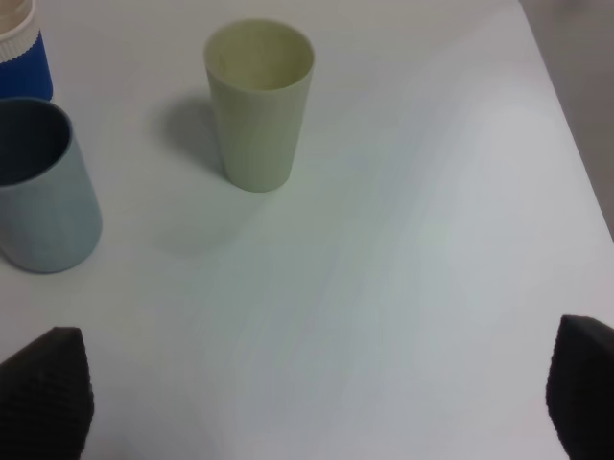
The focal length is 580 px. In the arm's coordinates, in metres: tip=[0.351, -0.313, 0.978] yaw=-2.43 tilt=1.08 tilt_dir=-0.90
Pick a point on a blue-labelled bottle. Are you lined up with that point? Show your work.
Blue-labelled bottle: pixel (17, 56)
Spot straight below the gripper: below the image
Offset right in the image ≈ -0.198 m
Offset up in the image ≈ 0.309 m
Image right, in the arm's axes = (cos(yaw), sin(yaw)) = (cos(-2.43), sin(-2.43)) = (-0.757, -0.653)
Image up, in the arm's axes = (-sin(yaw), cos(yaw)) = (0.653, -0.757)
Move = offset right * image right + offset up * image up = -0.198 * (-0.757, -0.653) + 0.309 * (0.653, -0.757) = (0.352, -0.105) m
Target = tip + move = (0.351, -0.313) + (0.352, -0.105) = (0.703, -0.418) m
Distance to move = sqrt(0.352^2 + (-0.105)^2) = 0.367 m
Lined up (within 0.02 m)? 0.367 >= 0.02, so no
